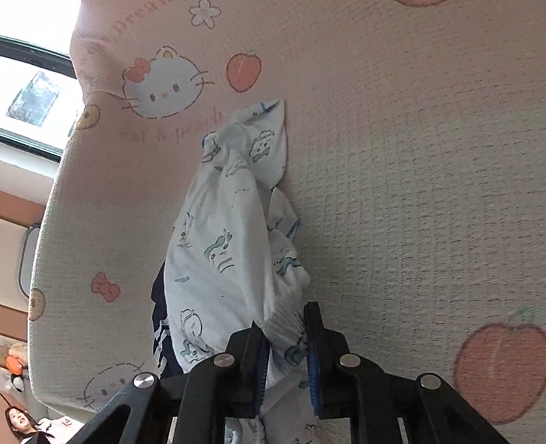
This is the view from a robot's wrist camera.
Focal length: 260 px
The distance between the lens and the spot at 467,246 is 10.7 cm.
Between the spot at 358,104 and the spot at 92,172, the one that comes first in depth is the spot at 358,104.
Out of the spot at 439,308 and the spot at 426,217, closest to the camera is the spot at 439,308.
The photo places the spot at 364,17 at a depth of 19.8 cm.
